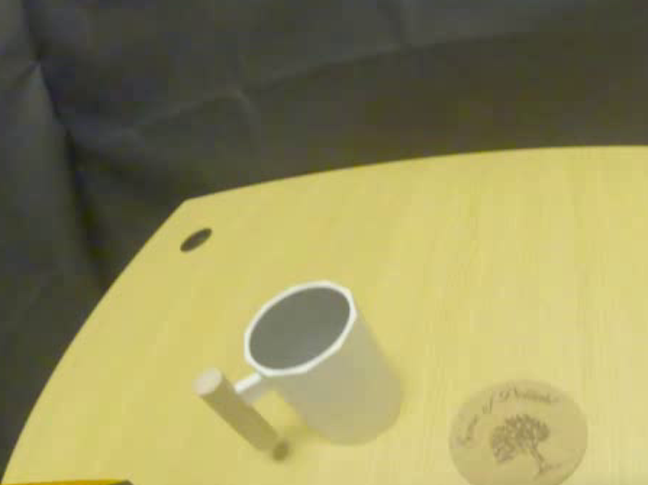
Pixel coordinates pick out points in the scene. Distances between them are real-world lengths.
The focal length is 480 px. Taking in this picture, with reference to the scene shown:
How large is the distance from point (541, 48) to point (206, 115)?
0.523m

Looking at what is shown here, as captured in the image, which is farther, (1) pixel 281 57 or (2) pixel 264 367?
(1) pixel 281 57

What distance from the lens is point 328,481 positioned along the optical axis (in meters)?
0.268

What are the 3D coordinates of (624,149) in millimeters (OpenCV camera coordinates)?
(372, -158, 511)

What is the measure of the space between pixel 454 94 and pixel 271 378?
0.488m

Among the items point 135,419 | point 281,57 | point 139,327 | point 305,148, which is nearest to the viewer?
point 135,419

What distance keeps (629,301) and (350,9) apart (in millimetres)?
528

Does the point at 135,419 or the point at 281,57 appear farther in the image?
the point at 281,57

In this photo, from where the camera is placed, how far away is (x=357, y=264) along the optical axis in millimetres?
480

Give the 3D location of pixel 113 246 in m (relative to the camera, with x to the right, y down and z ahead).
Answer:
(-0.535, -0.017, 1.091)

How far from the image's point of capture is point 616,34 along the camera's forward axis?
42.3 centimetres

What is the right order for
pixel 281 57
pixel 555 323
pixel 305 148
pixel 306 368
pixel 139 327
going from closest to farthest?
pixel 306 368 < pixel 555 323 < pixel 139 327 < pixel 281 57 < pixel 305 148

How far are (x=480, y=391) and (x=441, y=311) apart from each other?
103mm

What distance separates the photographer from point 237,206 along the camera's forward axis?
747 millimetres

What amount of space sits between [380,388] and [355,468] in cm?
6.5

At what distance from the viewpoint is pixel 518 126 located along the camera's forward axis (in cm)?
56.2

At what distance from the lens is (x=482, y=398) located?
271 millimetres

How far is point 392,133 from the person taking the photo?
25.56 inches

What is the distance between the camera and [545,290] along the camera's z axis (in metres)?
0.345

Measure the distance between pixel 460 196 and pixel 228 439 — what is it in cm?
38.9

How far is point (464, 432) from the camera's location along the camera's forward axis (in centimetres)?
25.5

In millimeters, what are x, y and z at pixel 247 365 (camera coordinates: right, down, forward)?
(-72, 117, 397)
